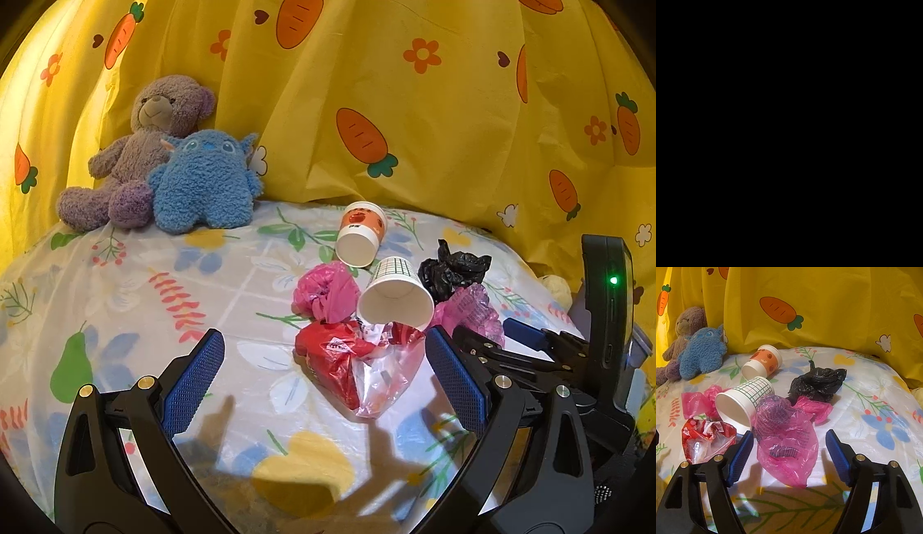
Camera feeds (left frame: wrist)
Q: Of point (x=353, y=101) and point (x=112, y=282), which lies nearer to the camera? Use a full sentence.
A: Of the two, point (x=353, y=101) and point (x=112, y=282), the one nearest the camera is point (x=112, y=282).
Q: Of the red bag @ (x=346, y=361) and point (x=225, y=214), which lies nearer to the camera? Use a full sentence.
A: Of the two, the red bag @ (x=346, y=361) and point (x=225, y=214), the one nearest the camera is the red bag @ (x=346, y=361).
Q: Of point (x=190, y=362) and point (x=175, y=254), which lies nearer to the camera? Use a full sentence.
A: Of the two, point (x=190, y=362) and point (x=175, y=254), the one nearest the camera is point (x=190, y=362).
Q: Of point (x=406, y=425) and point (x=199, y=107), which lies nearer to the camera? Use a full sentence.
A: Of the two, point (x=406, y=425) and point (x=199, y=107), the one nearest the camera is point (x=406, y=425).
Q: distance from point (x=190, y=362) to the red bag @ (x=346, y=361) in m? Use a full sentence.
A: A string stretched from point (x=190, y=362) to the red bag @ (x=346, y=361) would measure 0.109 m.
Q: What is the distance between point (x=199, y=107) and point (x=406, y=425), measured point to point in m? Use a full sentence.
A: The 3D distance between point (x=199, y=107) and point (x=406, y=425) comes to 0.608 m.
